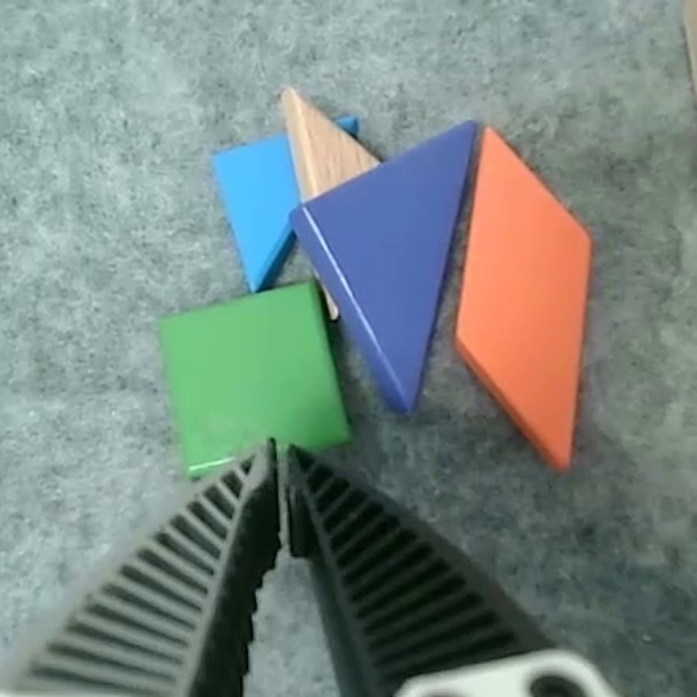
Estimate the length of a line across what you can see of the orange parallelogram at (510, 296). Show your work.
Actual span ≈ 2.5 cm
Endpoints: (460, 292), (587, 304)
Span in pixels = √((587 − 460)² + (304 − 292)²) = 128 px
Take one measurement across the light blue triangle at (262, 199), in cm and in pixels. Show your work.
Actual span ≈ 2.8 cm
Endpoints: (247, 145), (281, 262)
Span in pixels = √((281 − 247)² + (262 − 145)²) = 122 px
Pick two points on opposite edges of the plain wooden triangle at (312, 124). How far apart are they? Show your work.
Actual span ≈ 2.1 cm
Endpoints: (294, 88), (341, 182)
Span in pixels = √((341 − 294)² + (182 − 88)²) = 105 px
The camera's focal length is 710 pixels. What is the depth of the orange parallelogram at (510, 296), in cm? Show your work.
Distance from the camera = focal length × actual span / span in pixels = 710 × 2.5 / 128 = 13.9 cm
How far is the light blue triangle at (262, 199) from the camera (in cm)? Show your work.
Distance from the camera = focal length × actual span / span in pixels = 710 × 2.8 / 122 = 16.3 cm
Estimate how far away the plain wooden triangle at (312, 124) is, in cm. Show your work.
Distance from the camera = focal length × actual span / span in pixels = 710 × 2.1 / 105 = 14.2 cm
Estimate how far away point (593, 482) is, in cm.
14.5
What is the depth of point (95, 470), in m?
0.157
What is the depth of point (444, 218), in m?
0.148
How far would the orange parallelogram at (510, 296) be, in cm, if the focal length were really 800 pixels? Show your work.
Distance from the camera = focal length × actual span / span in pixels = 800 × 2.5 / 128 = 15.6 cm
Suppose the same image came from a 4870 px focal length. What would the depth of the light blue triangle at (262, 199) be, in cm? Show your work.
Distance from the camera = focal length × actual span / span in pixels = 4870 × 2.8 / 122 = 111.8 cm
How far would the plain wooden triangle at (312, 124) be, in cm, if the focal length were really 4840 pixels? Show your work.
Distance from the camera = focal length × actual span / span in pixels = 4840 × 2.1 / 105 = 96.8 cm
